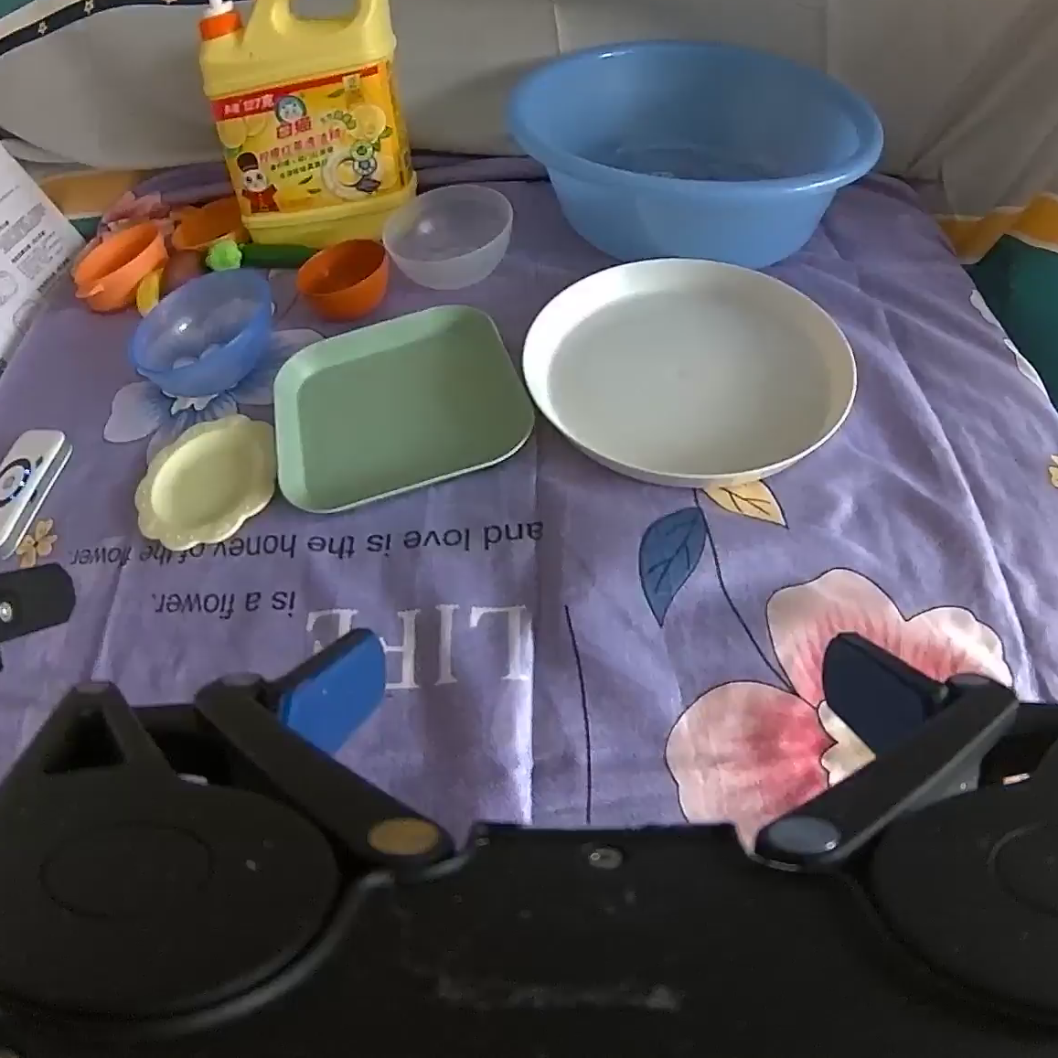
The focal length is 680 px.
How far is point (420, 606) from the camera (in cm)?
29.9
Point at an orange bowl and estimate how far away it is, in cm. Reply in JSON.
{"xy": [349, 263], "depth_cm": 44.6}
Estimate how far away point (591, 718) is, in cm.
26.5
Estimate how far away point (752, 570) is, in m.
0.306
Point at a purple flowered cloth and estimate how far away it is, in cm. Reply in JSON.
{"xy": [603, 646], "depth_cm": 28.5}
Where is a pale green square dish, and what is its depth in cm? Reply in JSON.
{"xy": [416, 400], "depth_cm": 38.4}
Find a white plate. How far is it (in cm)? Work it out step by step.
Pixel: (679, 370)
Edge pixels: (524, 372), (855, 372)
Apparent span = 855 − 524 = 331 px
Real span ≈ 18.7 cm
Depth = focal length × real span ÷ apparent span = 680 × 18.7 ÷ 331 = 38.4 cm
